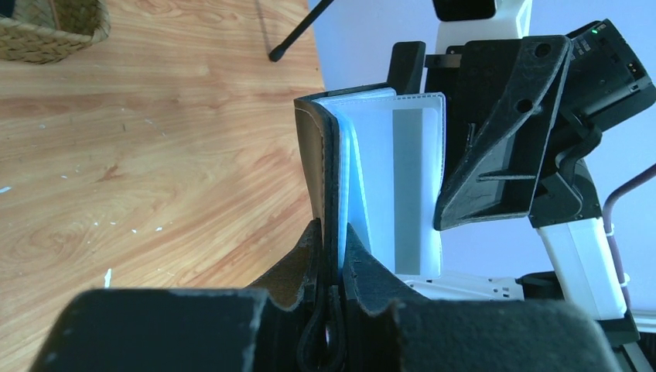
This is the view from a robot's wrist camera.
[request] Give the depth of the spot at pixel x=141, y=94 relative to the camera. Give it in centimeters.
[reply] About 33.1 centimeters.
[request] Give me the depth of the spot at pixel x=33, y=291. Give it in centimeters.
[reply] About 24.0 centimeters.
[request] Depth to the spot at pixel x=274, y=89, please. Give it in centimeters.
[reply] About 54.6 centimeters.
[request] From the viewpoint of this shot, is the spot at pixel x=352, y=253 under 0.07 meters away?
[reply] No.
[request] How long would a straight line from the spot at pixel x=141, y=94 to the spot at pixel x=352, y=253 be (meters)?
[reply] About 0.322 meters.
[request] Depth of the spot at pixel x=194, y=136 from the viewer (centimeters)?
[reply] About 38.7 centimeters.
